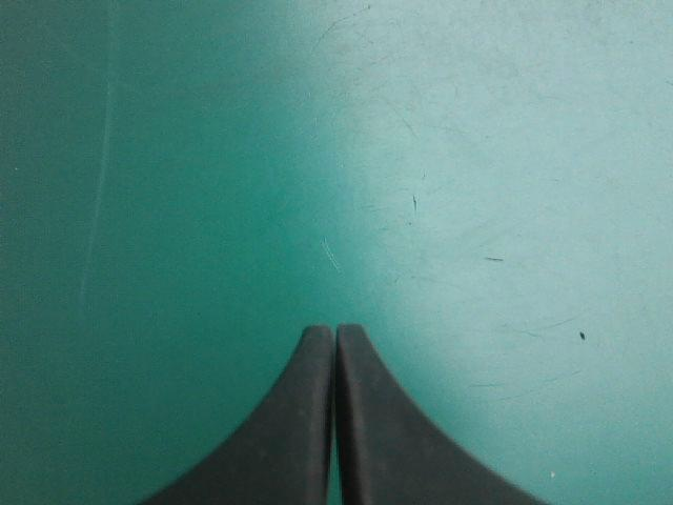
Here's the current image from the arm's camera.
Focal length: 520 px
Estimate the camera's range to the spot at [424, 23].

Around 12.3 in.

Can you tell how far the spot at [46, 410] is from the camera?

The depth is 11.3 in.

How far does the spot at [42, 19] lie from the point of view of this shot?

About 13.7 in.

